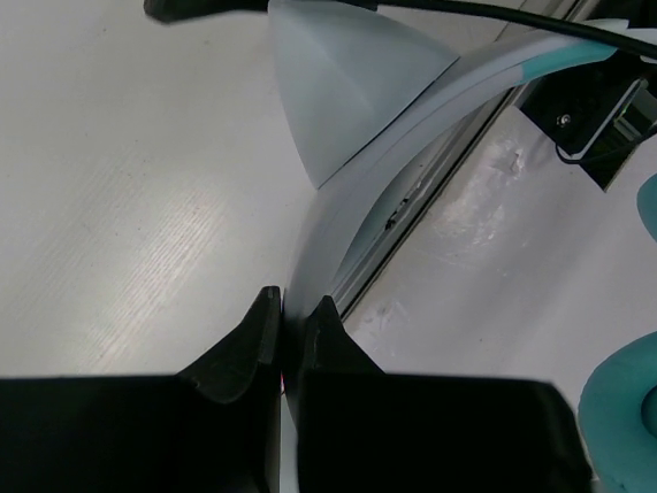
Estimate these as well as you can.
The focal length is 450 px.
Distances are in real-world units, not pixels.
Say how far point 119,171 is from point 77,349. about 6.2 inches
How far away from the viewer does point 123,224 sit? about 14.8 inches
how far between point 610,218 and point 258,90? about 13.9 inches
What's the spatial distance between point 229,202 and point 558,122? about 12.0 inches
